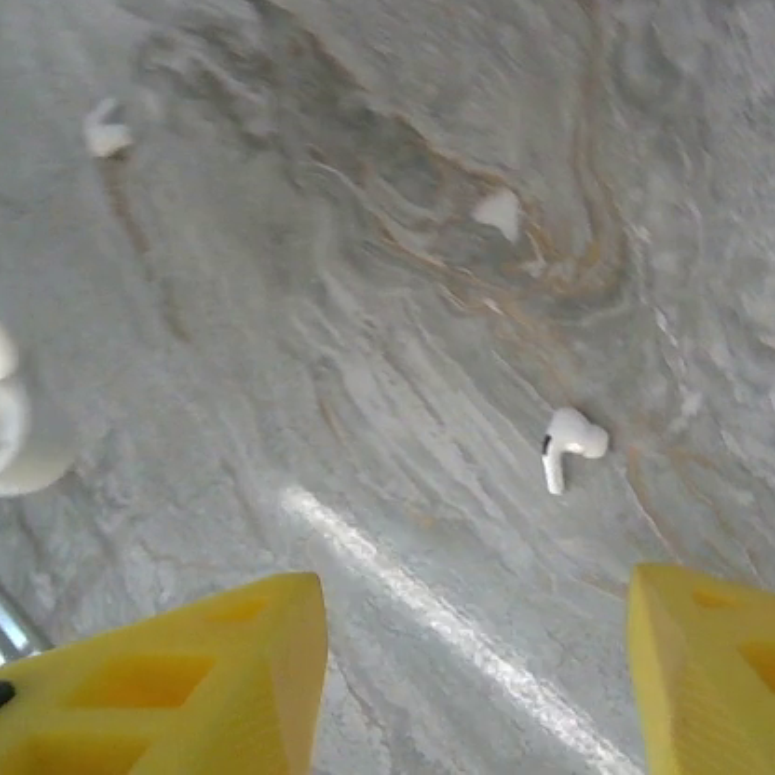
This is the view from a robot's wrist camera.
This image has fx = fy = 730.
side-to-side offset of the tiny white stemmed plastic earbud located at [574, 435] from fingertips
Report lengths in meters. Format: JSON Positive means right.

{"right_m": 0.036}

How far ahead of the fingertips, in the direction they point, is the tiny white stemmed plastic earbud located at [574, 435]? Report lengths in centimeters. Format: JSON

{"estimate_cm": 15.0}

